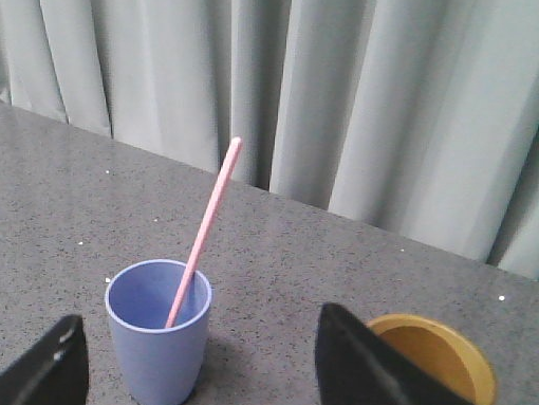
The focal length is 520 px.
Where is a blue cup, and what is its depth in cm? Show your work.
Pixel: (160, 360)
Opposite edges: (113, 343), (207, 326)
Size in the image = √((207 − 113)² + (343 − 326)²) = 96 px
True size ≈ 6.9 cm
Distance = focal length × true size ÷ size in the image = 520 × 6.9 ÷ 96 = 37.4 cm
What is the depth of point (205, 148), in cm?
73.9
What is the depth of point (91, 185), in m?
0.710
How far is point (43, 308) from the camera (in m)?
0.516
